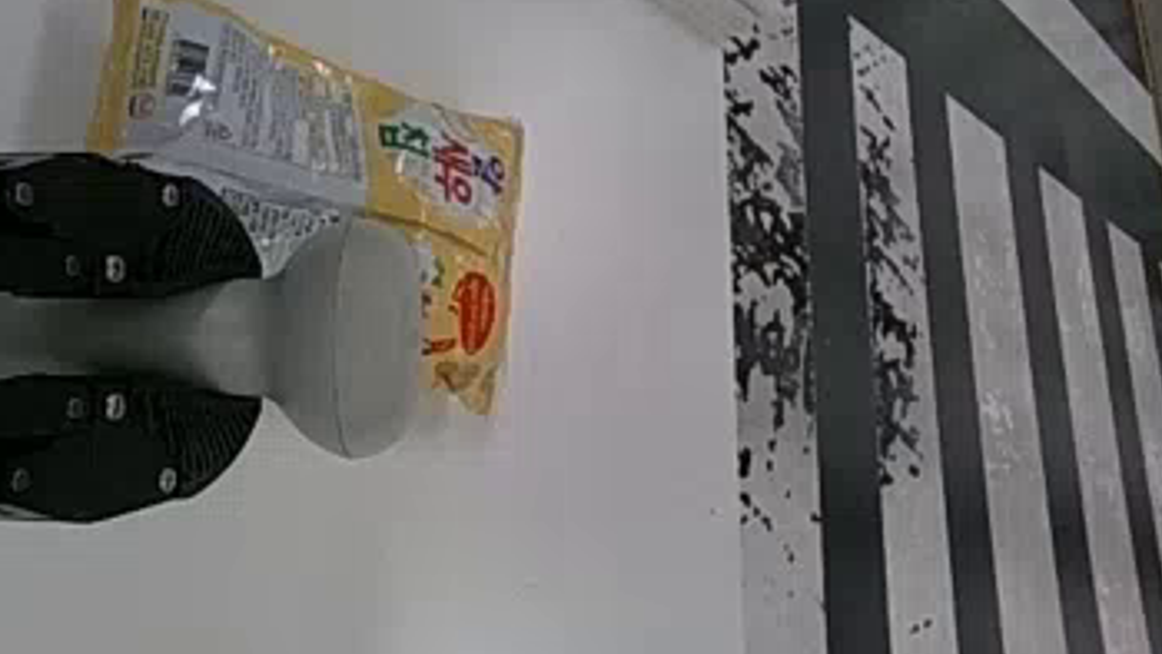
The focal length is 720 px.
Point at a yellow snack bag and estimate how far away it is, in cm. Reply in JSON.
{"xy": [224, 104], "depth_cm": 33.2}
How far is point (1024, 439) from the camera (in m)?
2.831
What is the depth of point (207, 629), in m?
0.344
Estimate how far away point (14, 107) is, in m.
0.335
